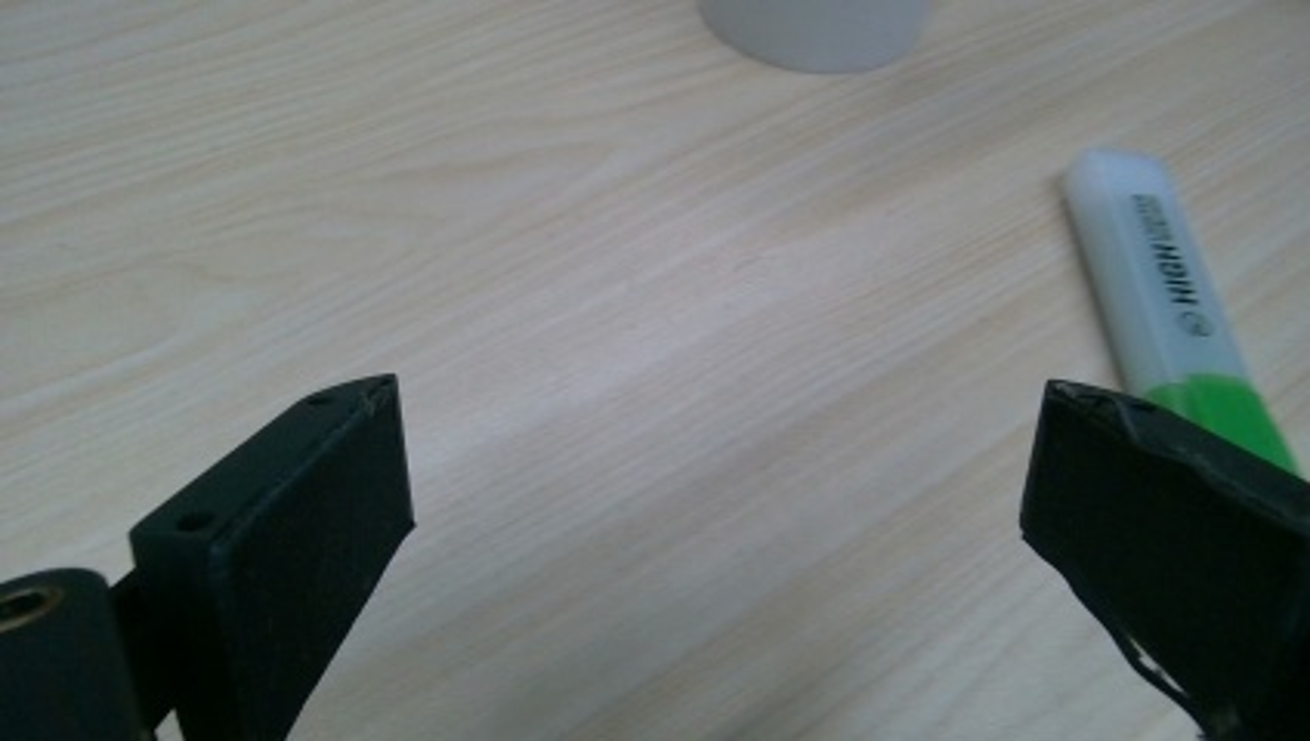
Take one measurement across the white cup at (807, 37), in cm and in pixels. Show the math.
True size ≈ 6.7 cm
Endpoints: (721, 37), (916, 37)
Size in the image = 916 − 721 = 195 px
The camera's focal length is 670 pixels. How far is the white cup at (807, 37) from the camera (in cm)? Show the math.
Depth = focal length × true size / size in the image = 670 × 6.7 / 195 = 23.0 cm
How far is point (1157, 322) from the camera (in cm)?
15.9
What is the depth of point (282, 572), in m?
0.065
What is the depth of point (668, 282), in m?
0.177
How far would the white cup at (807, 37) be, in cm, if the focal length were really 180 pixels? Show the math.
Depth = focal length × true size / size in the image = 180 × 6.7 / 195 = 6.2 cm
